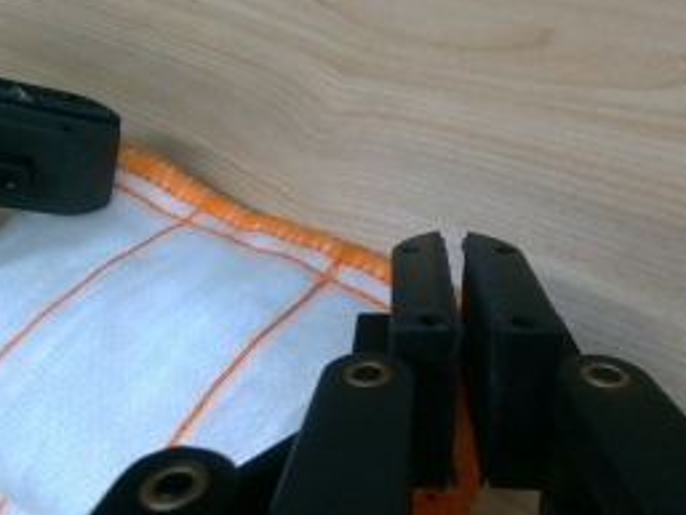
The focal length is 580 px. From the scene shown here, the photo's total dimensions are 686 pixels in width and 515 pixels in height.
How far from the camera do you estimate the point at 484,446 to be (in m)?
0.078

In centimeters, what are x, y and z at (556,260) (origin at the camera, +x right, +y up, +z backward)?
(5.0, -0.1, -13.3)

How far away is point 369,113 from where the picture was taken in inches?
6.81

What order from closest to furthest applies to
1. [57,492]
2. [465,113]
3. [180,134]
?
1. [57,492]
2. [465,113]
3. [180,134]

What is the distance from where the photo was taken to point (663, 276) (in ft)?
0.403

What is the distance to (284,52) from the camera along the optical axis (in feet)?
0.650

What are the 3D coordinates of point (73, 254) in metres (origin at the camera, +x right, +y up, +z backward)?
(-0.069, 0.001, -0.157)

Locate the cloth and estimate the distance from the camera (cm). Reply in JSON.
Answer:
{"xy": [137, 340], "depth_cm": 12.9}

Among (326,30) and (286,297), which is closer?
(286,297)

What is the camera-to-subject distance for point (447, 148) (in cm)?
15.8

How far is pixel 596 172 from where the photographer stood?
14.0 cm

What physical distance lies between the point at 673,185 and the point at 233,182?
4.73 inches

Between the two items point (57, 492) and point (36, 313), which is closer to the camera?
point (57, 492)

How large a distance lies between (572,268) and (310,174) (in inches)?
3.05

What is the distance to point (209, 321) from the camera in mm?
130

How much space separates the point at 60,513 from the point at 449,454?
0.235 feet

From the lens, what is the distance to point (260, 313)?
129 mm

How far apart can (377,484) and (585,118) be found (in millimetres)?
126
